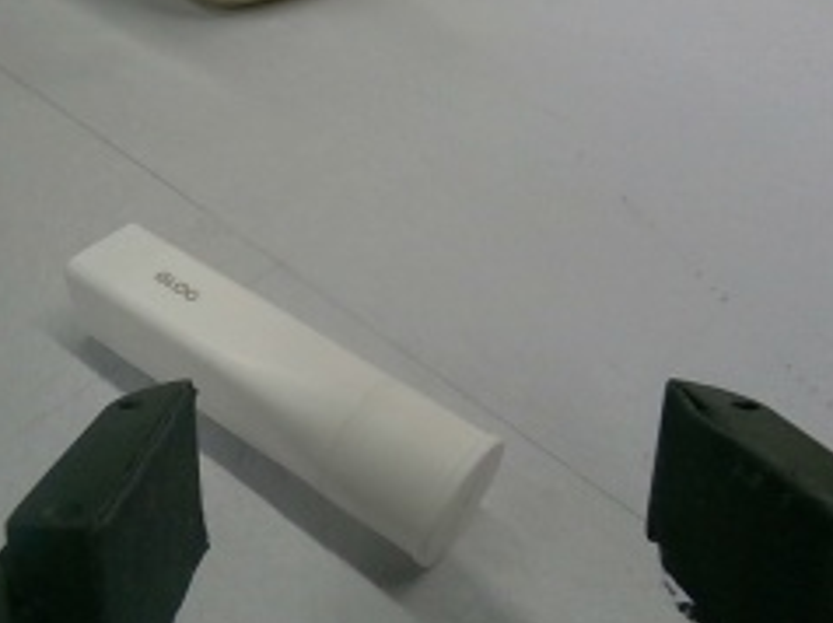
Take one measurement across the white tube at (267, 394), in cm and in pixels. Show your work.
True span ≈ 2.4 cm
Edge pixels: (239, 435), (314, 330)
Span in pixels = √((314 − 239)² + (435 − 330)²) = 129 px
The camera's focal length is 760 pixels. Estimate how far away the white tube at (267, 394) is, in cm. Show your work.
Distance from the camera = focal length × true span / span in pixels = 760 × 2.4 / 129 = 14.1 cm
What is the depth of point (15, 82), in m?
0.224
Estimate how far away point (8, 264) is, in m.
0.175
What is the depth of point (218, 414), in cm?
14.2
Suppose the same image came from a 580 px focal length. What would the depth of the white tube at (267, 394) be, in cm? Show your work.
Distance from the camera = focal length × true span / span in pixels = 580 × 2.4 / 129 = 10.8 cm
